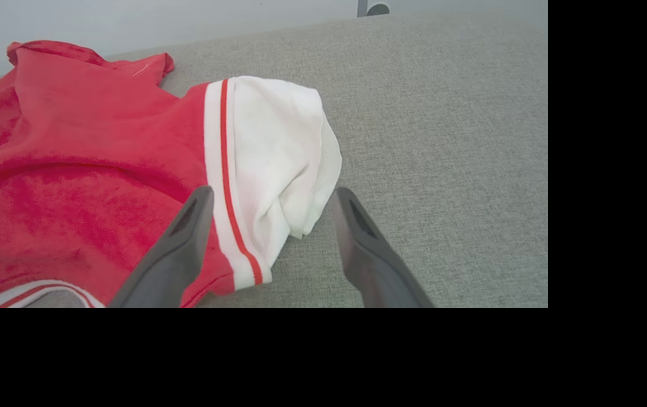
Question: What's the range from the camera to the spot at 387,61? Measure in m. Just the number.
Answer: 0.272

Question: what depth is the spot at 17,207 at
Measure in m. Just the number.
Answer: 0.147

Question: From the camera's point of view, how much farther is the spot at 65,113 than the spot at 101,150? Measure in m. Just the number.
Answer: 0.028

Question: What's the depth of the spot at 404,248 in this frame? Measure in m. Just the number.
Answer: 0.164

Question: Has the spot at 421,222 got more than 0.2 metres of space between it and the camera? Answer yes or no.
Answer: no

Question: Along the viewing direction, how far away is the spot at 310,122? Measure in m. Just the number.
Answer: 0.178

